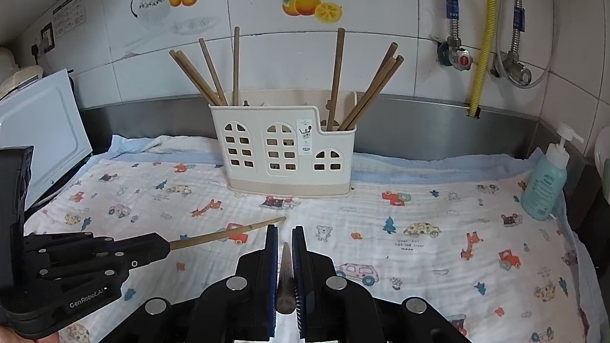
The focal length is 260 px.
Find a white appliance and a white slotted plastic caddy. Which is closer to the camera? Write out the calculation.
White appliance: at (60, 142), depth ≈ 46.0 cm
White slotted plastic caddy: at (276, 148), depth ≈ 34.6 cm
Depths: 34.6 < 46.0
Closer to the camera: white slotted plastic caddy
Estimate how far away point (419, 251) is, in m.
0.27
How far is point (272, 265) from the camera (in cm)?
9.3
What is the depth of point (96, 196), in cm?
41.3
